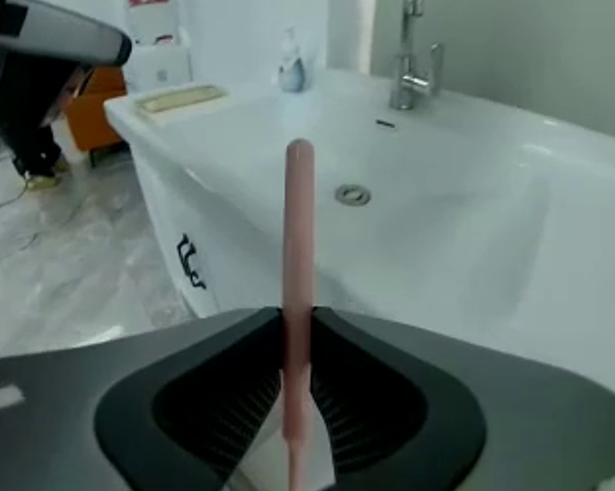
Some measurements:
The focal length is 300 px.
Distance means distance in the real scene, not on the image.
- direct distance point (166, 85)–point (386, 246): 1.398 meters.
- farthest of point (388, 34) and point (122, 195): Point (122, 195).
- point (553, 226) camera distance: 0.283 meters.
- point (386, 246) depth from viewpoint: 0.469 meters.
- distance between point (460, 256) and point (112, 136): 2.344 meters.
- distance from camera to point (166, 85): 1.256 meters.
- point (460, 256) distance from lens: 0.429 meters.
